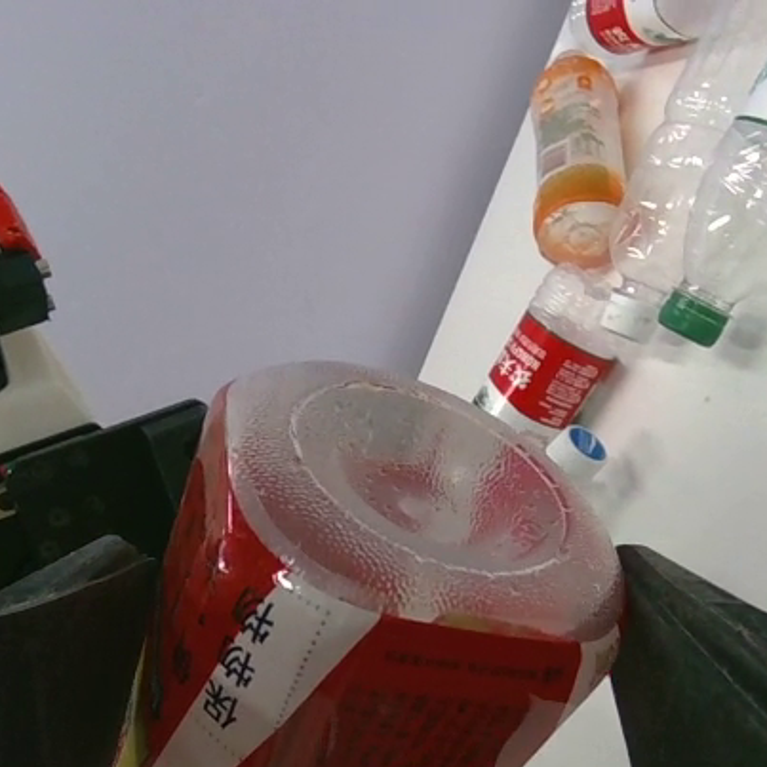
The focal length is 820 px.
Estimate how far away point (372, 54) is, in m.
0.763
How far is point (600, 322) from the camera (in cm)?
47.1
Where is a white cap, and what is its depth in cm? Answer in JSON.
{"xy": [579, 446], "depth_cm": 45.6}
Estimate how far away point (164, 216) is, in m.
0.757
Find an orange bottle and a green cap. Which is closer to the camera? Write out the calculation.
Orange bottle: at (579, 170), depth ≈ 53.6 cm
Green cap: at (691, 318), depth ≈ 40.7 cm
Compare the depths: 40.7 < 53.6
Answer: green cap
